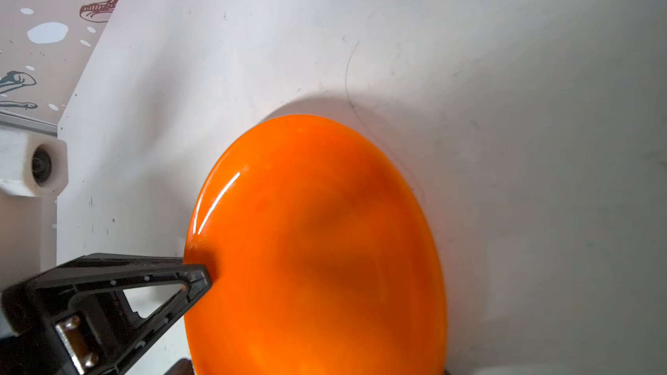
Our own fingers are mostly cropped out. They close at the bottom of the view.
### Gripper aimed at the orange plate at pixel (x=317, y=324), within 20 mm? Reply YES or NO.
YES.

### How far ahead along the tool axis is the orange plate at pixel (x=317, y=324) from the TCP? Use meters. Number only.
0.025

